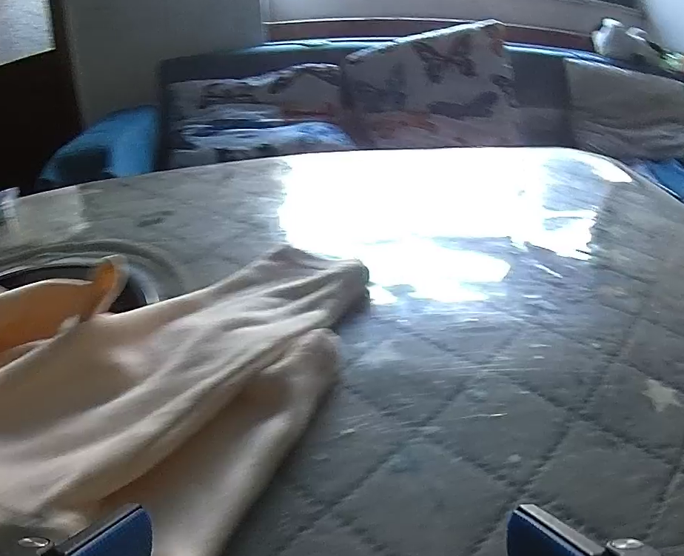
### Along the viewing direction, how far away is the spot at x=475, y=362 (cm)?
I'd estimate 26.4 centimeters.

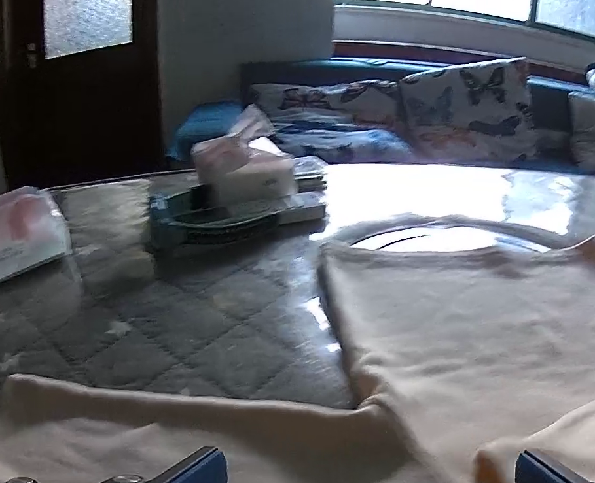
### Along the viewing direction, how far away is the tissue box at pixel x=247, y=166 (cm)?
I'd estimate 49.4 centimeters.

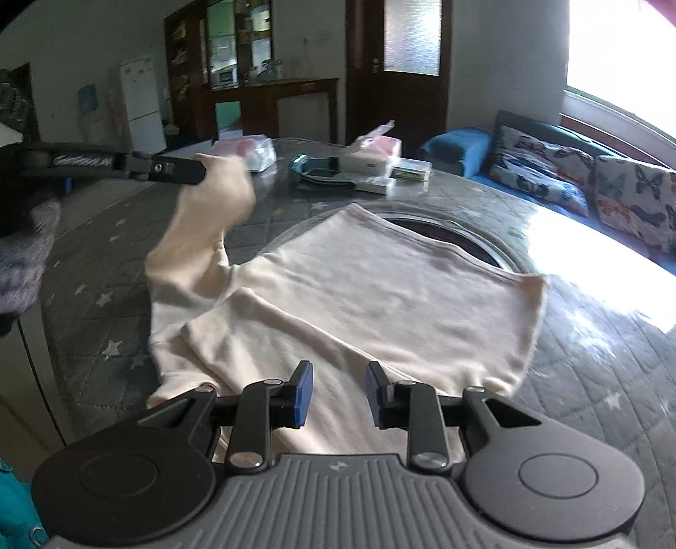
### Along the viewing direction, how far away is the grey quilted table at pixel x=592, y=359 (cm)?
I'd estimate 22.7 centimeters.

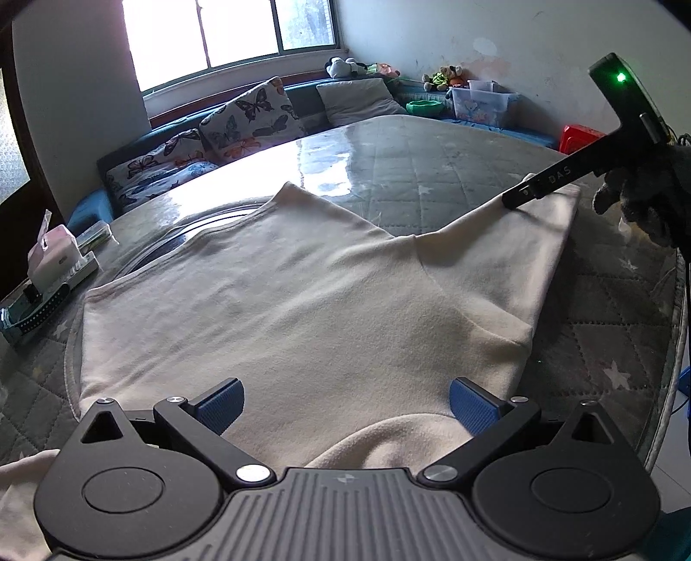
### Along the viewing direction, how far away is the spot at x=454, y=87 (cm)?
I'd estimate 179.3 centimeters.

